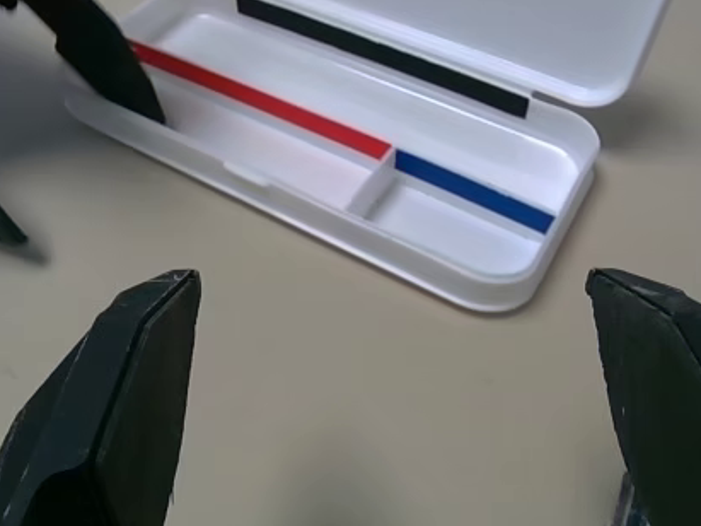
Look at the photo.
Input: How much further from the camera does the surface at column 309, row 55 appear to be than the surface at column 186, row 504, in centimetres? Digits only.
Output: 11.3
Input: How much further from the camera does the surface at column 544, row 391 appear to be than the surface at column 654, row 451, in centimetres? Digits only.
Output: 9.2
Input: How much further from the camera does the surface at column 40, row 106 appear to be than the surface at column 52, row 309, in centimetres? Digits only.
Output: 6.0
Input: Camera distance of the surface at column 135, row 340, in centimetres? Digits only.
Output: 9.4
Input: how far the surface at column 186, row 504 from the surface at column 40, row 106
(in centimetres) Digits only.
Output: 17.6
